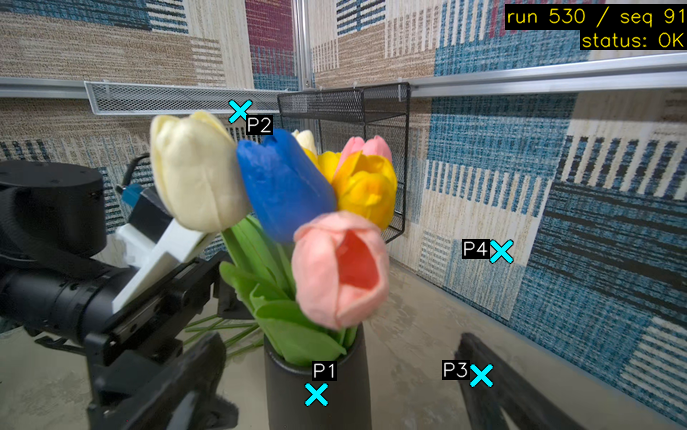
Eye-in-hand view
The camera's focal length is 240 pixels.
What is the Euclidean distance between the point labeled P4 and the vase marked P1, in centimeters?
It's about 43.1 cm.

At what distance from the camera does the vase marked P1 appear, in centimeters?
That's 15.0 cm.

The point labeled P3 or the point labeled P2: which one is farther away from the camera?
My answer is the point labeled P2.

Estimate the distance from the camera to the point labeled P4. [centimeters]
The depth is 44.5 cm.

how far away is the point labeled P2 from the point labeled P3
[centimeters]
Around 64.4 cm, point to point.

